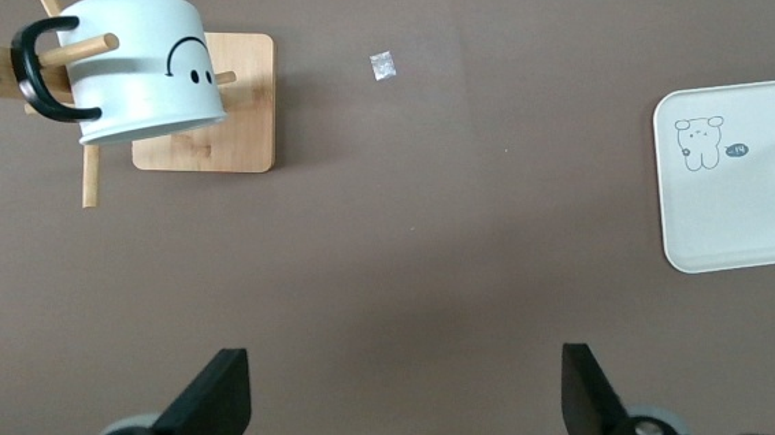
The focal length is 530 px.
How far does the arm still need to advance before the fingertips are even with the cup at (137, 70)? Estimated 7.0 inches.
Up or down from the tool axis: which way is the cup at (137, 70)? Shift up.
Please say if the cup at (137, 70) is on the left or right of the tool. I'd say left.
